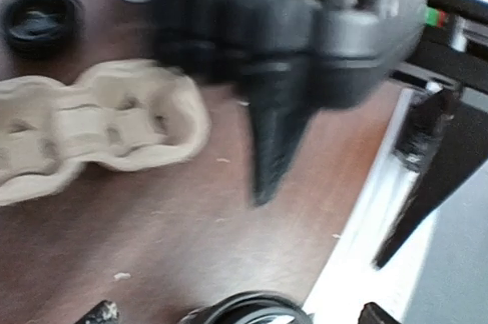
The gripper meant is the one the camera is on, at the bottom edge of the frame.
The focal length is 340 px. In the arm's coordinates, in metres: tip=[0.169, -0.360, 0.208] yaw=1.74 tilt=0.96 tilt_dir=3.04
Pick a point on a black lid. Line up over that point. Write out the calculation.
Black lid: pixel (38, 19)
Going straight down, the gripper lands at: (156, 313)
Error right in the picture ≈ -0.167 m
Error up in the picture ≈ 0.265 m
Picture right, in the arm's axes = (cos(yaw), sin(yaw)) = (cos(1.74), sin(1.74)) = (-0.168, 0.986)
Picture up, in the arm's axes = (-sin(yaw), cos(yaw)) = (-0.986, -0.168)
Move = error right · picture right + error up · picture up = -0.167 · (-0.168, 0.986) + 0.265 · (-0.986, -0.168) = (-0.233, -0.209) m
New position = tip + move = (0.169, -0.360) + (-0.233, -0.209) = (-0.064, -0.569) m
Distance to move = √((-0.233)² + (-0.209)²) = 0.313 m
Lined up before moving (within 0.02 m)? 0.313 ≥ 0.02, so no
